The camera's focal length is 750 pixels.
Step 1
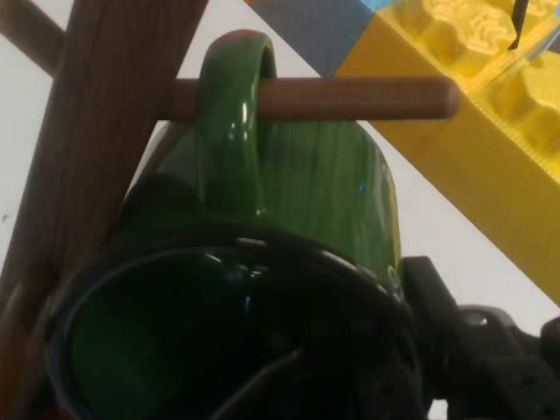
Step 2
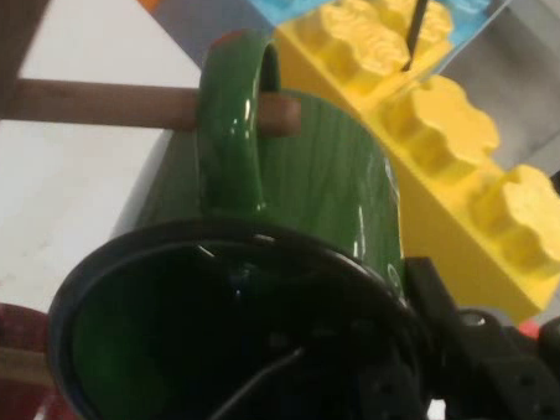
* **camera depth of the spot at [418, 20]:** 900 millimetres
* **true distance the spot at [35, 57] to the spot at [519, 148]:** 1443 millimetres
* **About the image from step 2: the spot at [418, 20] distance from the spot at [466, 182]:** 205 millimetres
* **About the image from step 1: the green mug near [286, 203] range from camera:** 158 millimetres
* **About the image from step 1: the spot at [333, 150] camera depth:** 182 millimetres
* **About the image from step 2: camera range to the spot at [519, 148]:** 1767 millimetres
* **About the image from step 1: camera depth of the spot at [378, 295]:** 148 millimetres
